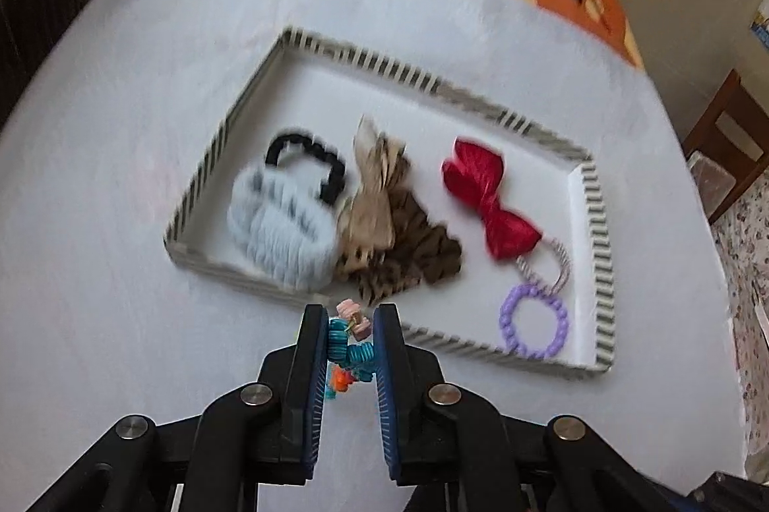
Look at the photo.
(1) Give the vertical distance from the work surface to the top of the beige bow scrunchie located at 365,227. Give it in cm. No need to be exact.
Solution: 5 cm
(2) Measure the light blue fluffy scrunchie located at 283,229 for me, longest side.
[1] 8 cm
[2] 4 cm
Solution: [1]
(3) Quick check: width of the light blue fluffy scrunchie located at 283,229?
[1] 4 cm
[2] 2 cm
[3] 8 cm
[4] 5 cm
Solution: [4]
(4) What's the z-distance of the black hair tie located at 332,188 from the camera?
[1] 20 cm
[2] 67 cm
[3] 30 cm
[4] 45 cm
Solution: [3]
